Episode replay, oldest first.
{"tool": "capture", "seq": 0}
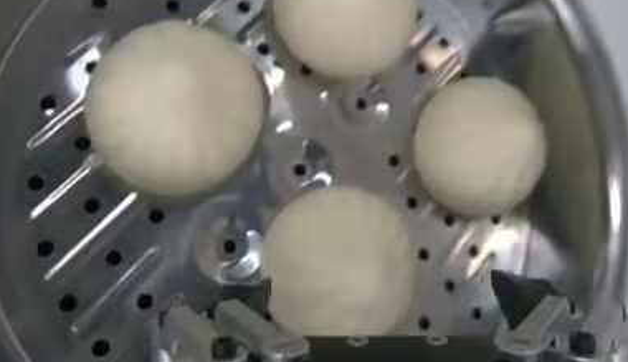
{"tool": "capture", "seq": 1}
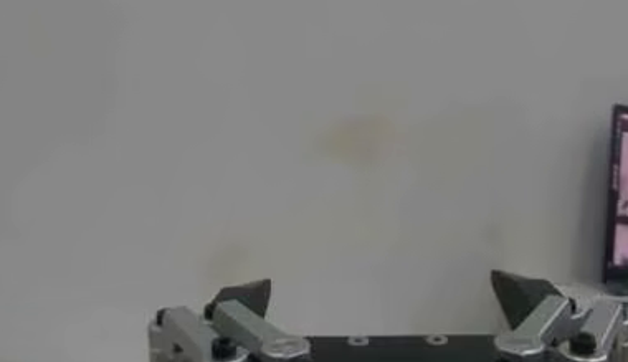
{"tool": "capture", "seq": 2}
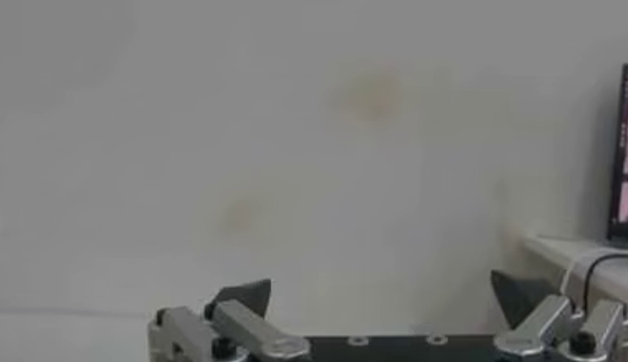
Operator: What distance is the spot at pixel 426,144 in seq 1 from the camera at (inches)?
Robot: about 28.7 inches
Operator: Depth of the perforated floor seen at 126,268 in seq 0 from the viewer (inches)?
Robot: about 9.7 inches
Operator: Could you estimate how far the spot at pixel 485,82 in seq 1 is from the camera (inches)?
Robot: about 28.6 inches
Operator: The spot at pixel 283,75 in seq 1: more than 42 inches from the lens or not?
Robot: nope
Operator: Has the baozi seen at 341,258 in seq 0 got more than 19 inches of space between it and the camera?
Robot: nope
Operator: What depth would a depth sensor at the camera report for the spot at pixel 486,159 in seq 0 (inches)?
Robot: about 10.3 inches
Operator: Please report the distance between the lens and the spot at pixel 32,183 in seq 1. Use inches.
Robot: about 27.1 inches
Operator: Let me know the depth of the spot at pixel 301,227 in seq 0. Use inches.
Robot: about 9.4 inches
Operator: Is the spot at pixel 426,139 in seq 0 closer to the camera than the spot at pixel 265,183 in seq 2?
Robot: yep
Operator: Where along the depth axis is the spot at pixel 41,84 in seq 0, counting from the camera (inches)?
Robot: about 9.8 inches
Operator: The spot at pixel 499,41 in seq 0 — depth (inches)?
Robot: about 11.8 inches
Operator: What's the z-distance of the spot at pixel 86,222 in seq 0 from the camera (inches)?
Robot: about 9.6 inches
